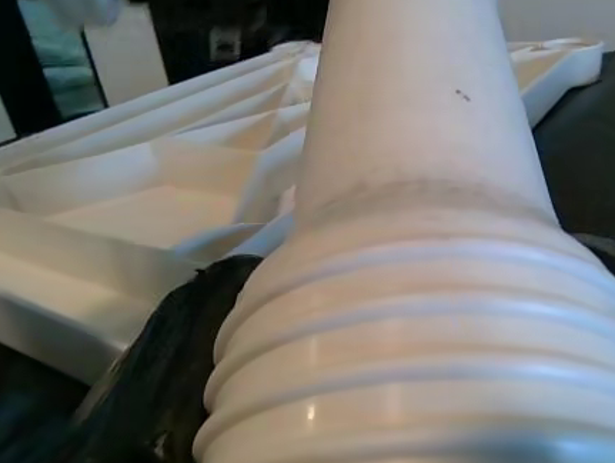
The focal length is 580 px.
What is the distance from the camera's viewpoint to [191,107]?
0.501 metres

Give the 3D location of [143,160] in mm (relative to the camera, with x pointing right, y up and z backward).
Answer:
(-109, 47, -392)

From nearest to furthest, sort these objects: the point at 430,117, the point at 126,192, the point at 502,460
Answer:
the point at 502,460
the point at 430,117
the point at 126,192

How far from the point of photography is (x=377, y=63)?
8.3cm

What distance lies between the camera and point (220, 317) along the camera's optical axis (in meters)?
0.071

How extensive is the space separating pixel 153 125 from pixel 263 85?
0.132 metres

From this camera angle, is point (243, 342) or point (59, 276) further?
point (59, 276)

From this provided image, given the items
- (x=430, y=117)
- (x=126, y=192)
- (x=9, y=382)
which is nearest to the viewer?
(x=430, y=117)

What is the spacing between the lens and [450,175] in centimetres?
6.4

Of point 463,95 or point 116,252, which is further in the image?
point 116,252

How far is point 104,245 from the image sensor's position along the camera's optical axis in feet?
0.853

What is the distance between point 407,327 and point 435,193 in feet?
0.050

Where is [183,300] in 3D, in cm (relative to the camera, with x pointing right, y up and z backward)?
(-1.5, -0.9, -7.3)

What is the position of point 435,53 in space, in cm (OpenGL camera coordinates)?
(1.9, 2.6, -8.2)

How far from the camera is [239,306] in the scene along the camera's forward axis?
0.210 feet

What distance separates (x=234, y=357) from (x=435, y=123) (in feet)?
0.120

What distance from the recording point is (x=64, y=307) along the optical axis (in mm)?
232

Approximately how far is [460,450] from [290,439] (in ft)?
0.052

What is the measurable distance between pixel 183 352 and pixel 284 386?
0.053ft

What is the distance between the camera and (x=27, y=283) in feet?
0.849

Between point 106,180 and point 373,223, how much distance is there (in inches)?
13.91

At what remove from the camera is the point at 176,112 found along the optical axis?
0.492 m

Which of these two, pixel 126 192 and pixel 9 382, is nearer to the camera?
pixel 9 382
